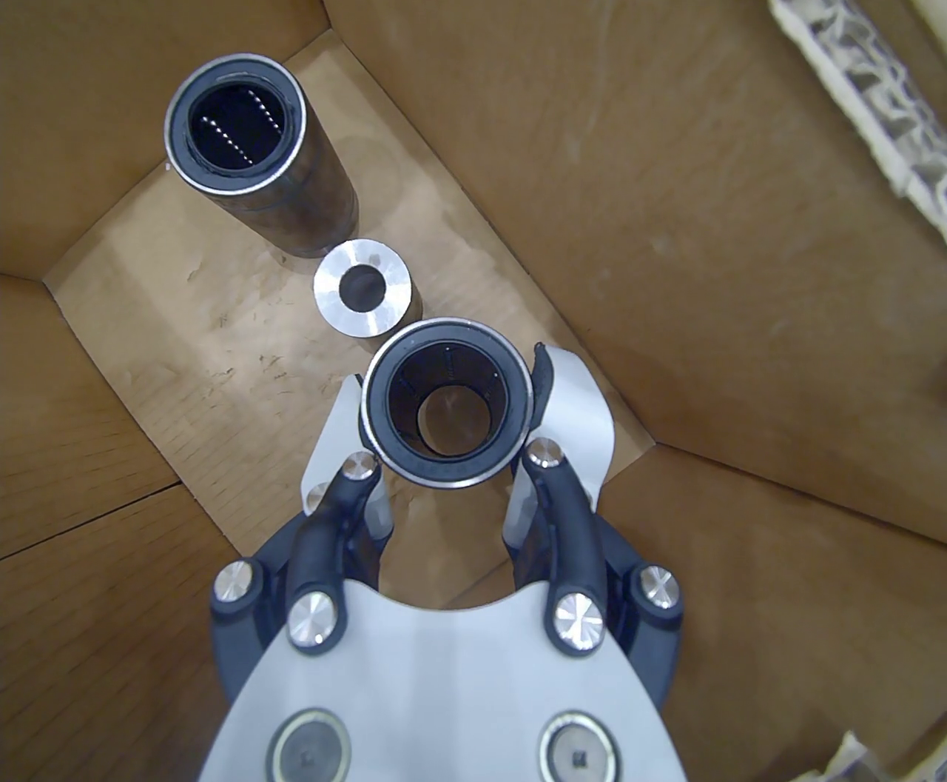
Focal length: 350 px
In reality, the black cylindrical bearing at pixel (432, 354) is 48 mm wide.
Along the camera's viewing axis, the black cylindrical bearing at pixel (432, 354) is 107 mm out.
